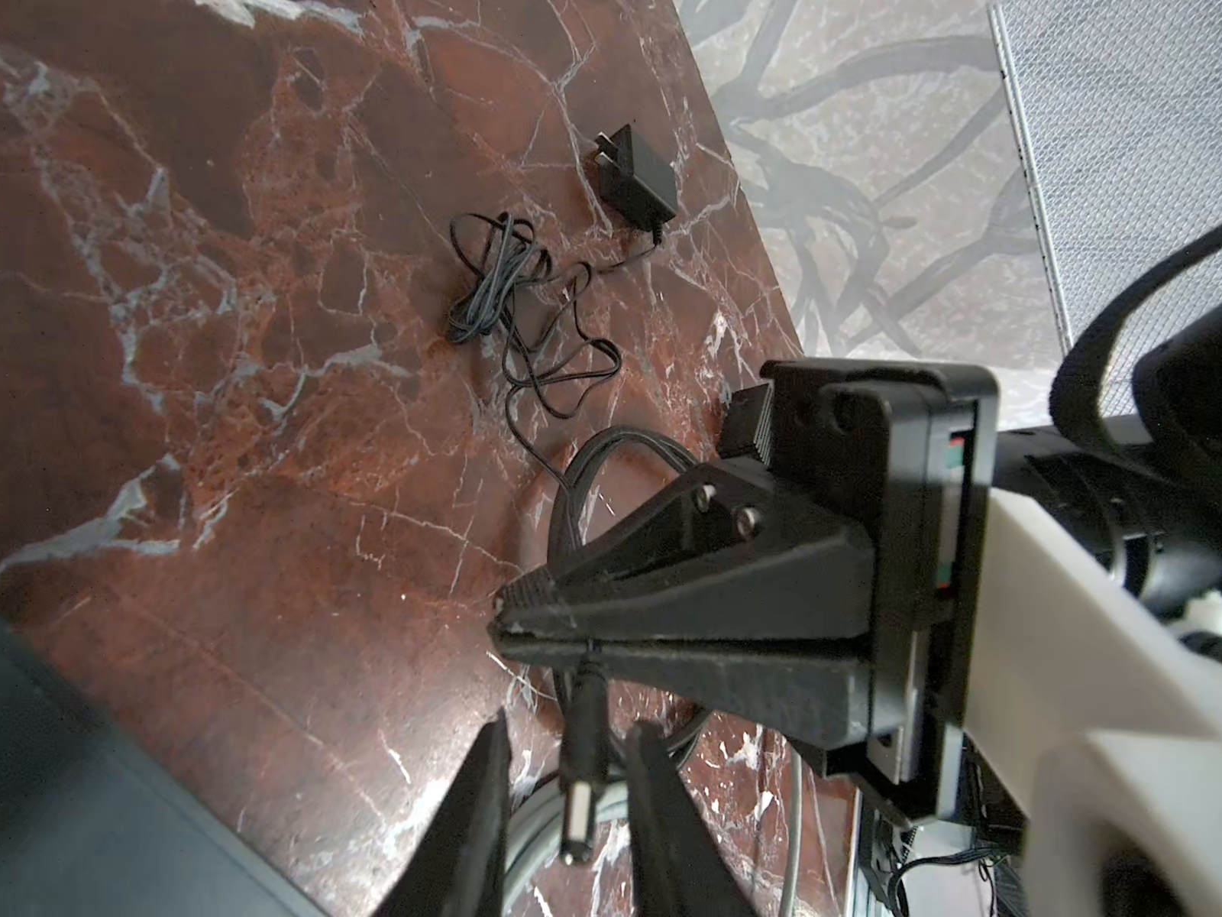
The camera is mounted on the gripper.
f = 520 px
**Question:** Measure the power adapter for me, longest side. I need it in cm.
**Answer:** approximately 6.5 cm

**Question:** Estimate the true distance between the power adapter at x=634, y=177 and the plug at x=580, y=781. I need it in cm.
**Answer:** approximately 29.6 cm

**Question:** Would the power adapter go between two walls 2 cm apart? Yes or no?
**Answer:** no

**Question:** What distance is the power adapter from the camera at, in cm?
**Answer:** approximately 29.9 cm

